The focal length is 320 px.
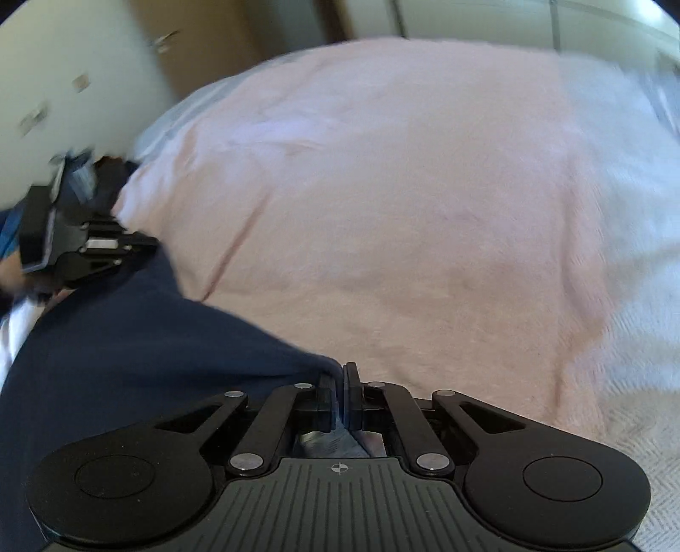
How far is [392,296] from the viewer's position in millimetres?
190

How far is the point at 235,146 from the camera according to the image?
40.4 centimetres

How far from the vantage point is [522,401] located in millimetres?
132

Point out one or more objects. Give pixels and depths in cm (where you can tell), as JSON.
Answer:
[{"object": "white textured bedspread", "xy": [628, 212]}, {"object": "navy garment", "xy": [127, 339], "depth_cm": 18.8}]

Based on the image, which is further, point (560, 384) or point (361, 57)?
point (361, 57)

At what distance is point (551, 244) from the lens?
0.184m

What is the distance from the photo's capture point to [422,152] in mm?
284

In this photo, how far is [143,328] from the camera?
194 millimetres

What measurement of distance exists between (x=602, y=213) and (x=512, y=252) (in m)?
0.107

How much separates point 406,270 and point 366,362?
6.7 centimetres

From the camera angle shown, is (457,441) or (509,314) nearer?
(457,441)

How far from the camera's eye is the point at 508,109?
0.319 meters

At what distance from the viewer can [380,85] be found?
0.432 m

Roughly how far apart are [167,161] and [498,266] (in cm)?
54.3

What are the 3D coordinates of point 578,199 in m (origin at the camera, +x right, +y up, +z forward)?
(0.198, 0.080, 0.202)

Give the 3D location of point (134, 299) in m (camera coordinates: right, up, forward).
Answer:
(-0.167, -0.004, 0.214)

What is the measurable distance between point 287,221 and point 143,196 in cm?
31.4

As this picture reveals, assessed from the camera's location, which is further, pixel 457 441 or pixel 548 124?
pixel 548 124
